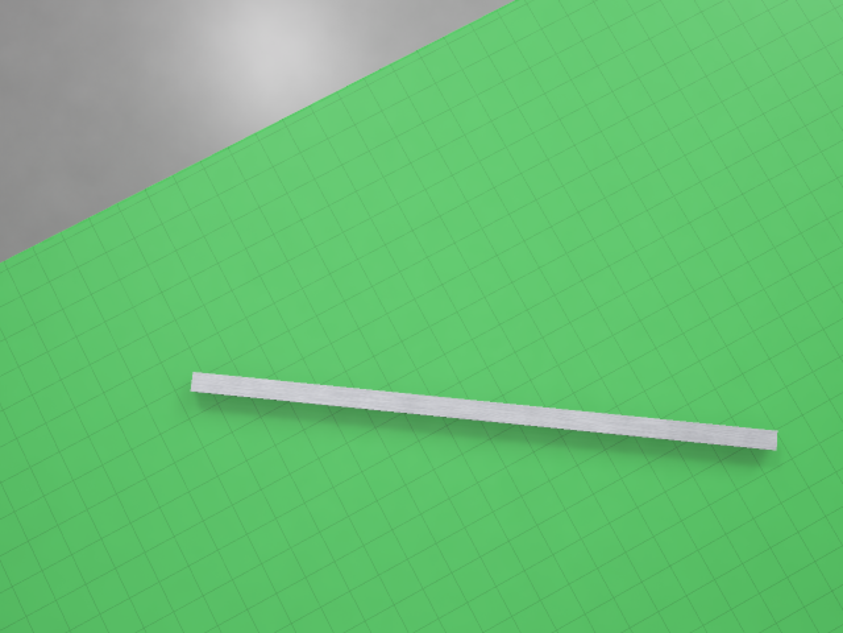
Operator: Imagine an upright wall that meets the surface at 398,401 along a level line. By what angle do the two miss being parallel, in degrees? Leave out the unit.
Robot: 90
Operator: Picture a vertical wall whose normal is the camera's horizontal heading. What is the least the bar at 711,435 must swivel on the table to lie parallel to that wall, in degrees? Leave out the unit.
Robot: 6
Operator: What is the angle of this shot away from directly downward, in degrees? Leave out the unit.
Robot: 7
